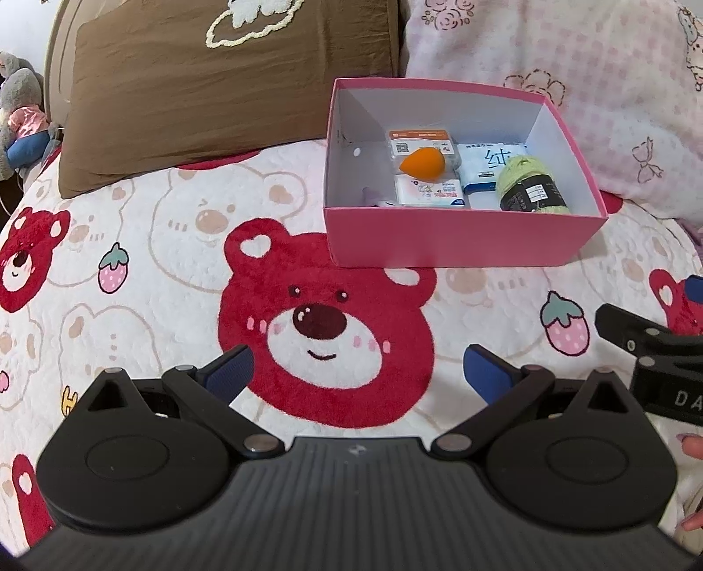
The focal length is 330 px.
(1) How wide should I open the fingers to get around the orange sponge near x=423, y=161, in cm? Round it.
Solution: 5 cm
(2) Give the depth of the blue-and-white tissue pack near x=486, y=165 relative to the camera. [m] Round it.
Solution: 0.38 m
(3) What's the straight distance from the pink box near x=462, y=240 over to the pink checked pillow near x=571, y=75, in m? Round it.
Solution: 0.30 m
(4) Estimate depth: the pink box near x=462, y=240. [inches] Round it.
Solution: 12 in
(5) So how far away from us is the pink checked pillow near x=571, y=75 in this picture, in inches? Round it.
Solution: 12 in
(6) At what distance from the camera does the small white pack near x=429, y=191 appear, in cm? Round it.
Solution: 37 cm
